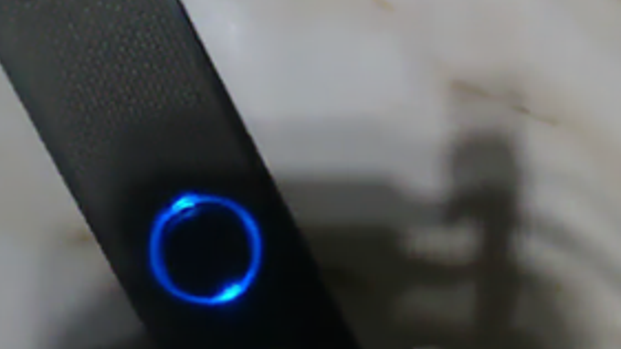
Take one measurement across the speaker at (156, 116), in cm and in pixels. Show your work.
True span ≈ 5.8 cm
Endpoints: (58, 166), (222, 84)
Apparent span = √((222 − 58)² + (166 − 84)²) = 183 px
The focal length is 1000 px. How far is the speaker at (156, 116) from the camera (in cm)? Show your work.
Depth = focal length × true span ÷ apparent span = 1000 × 5.8 ÷ 183 = 31.7 cm
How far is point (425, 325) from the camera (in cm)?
38.1
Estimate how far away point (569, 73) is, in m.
0.370
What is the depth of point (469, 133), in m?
0.372
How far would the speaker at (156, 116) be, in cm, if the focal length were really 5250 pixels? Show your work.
Depth = focal length × true span ÷ apparent span = 5250 × 5.8 ÷ 183 = 166.4 cm
